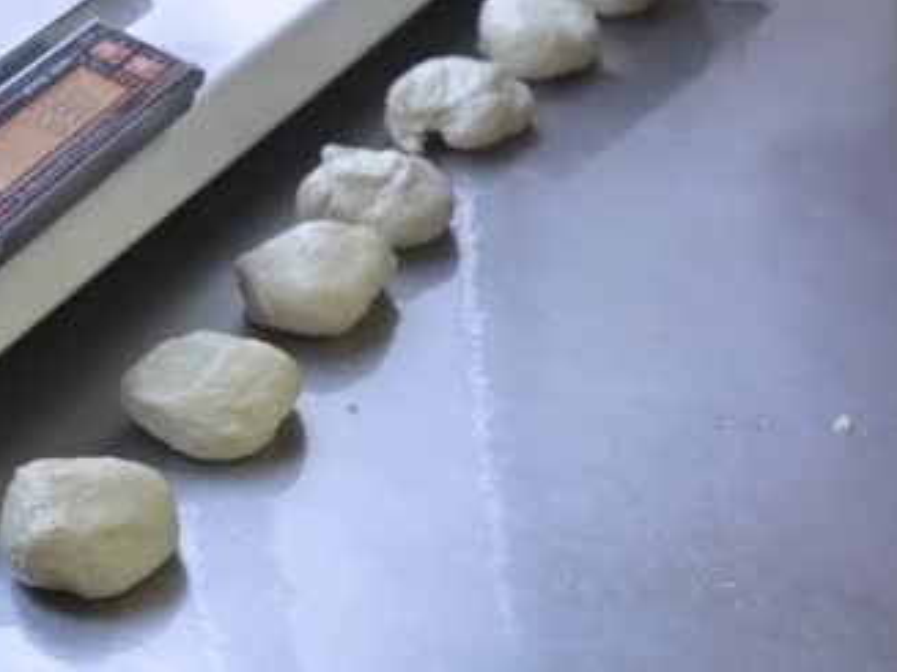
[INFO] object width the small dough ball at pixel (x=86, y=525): 8cm
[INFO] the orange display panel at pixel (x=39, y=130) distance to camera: 158cm
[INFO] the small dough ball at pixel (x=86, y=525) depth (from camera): 143cm
